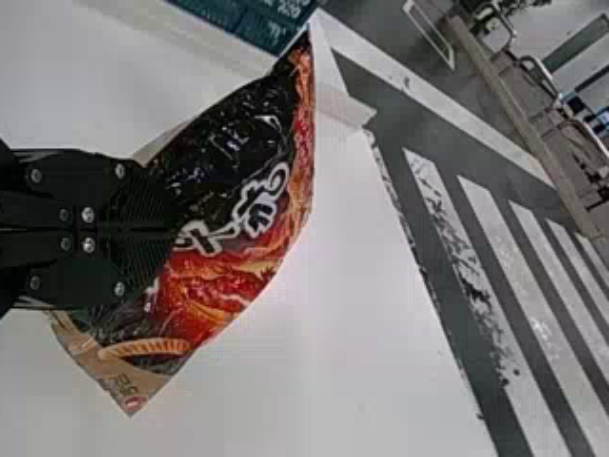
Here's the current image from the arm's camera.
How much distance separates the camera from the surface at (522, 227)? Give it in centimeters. It's about 384.0 cm away.
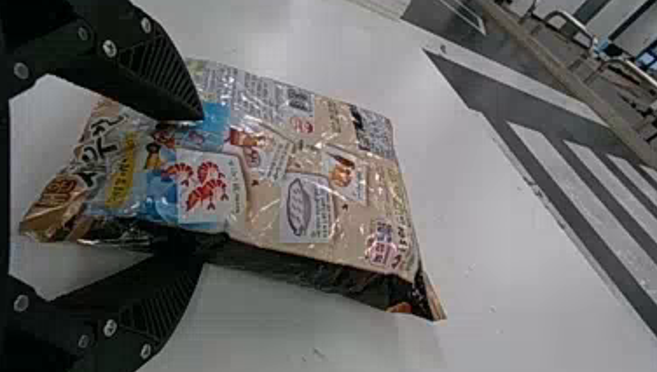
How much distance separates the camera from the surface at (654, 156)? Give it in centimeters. It's about 507.4 cm away.
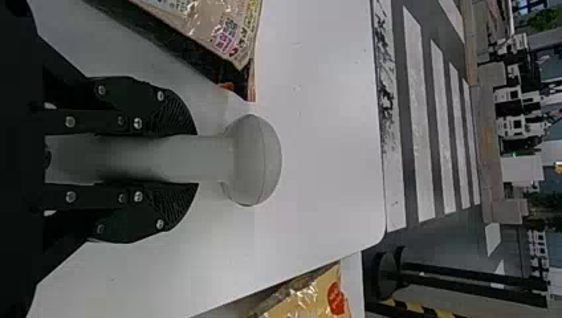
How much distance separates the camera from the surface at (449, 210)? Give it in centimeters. It's about 362.5 cm away.
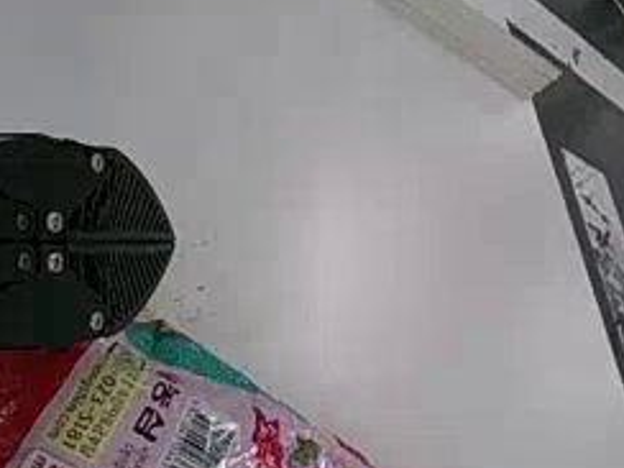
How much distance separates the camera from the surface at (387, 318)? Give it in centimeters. It's about 33.0 cm away.
